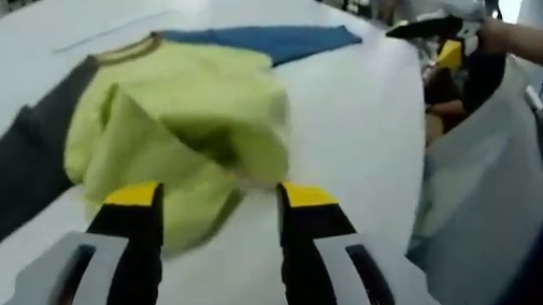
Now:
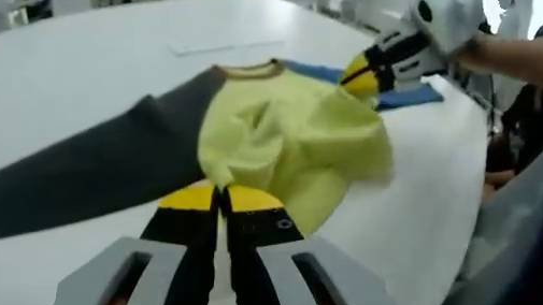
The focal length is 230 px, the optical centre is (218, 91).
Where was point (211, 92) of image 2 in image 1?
[82, 86]
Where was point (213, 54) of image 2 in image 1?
[93, 42]
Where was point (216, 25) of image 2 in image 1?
[103, 8]
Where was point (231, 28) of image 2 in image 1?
[117, 8]
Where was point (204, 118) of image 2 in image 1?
[74, 118]
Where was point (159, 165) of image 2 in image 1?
[36, 179]
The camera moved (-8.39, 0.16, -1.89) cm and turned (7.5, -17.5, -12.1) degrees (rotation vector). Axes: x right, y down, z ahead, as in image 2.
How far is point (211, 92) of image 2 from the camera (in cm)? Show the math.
Same point in image 1: (82, 86)
Lens distortion: too large to triangulate
Depth: about 33.9 cm
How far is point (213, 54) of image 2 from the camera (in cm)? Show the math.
Same point in image 1: (93, 42)
Lens distortion: too large to triangulate
Depth: about 47.3 cm
